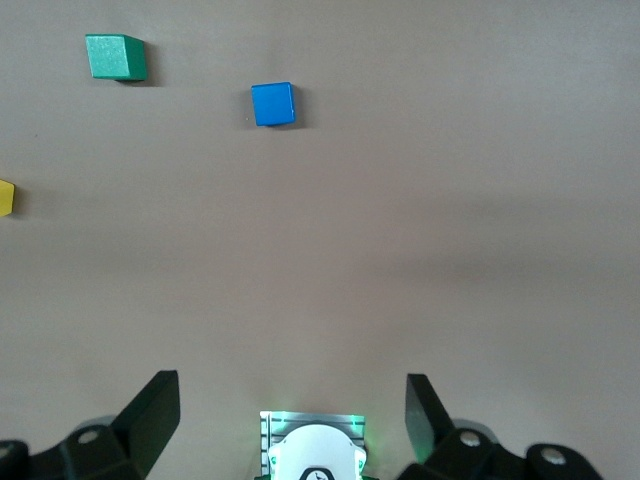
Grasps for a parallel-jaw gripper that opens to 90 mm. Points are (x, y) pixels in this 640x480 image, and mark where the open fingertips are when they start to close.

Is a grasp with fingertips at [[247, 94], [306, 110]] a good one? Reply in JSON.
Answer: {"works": true}

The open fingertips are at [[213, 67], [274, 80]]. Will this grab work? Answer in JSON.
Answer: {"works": false, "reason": "finger_hits_object"}

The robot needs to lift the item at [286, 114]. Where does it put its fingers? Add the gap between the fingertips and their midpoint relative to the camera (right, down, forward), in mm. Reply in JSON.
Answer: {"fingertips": [[250, 107], [303, 101]], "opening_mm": 72, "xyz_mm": [-62, -183, 516]}

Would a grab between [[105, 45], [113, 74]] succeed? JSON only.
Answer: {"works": false, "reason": "too_narrow"}

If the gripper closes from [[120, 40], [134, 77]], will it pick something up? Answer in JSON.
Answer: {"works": false, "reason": "too_narrow"}

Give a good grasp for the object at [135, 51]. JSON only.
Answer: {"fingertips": [[122, 30], [130, 86]]}

